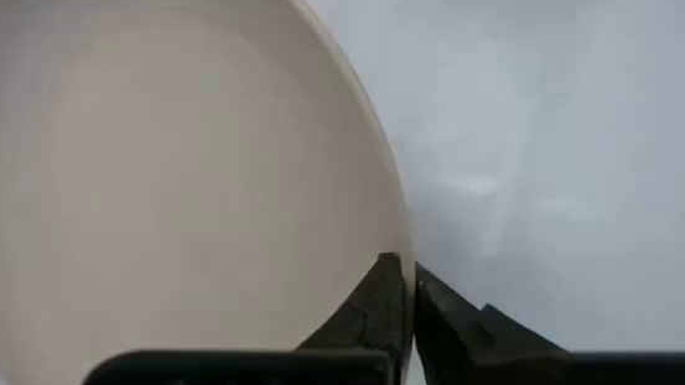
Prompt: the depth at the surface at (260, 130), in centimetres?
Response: 13.1 centimetres

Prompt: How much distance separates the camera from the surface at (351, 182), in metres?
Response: 0.120 metres

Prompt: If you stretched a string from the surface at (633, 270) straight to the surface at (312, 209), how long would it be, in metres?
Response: 0.130 metres

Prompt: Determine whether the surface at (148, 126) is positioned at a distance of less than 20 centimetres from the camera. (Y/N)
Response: Y

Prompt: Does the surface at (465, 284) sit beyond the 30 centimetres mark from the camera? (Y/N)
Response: N

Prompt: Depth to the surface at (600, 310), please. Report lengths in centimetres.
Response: 15.4 centimetres

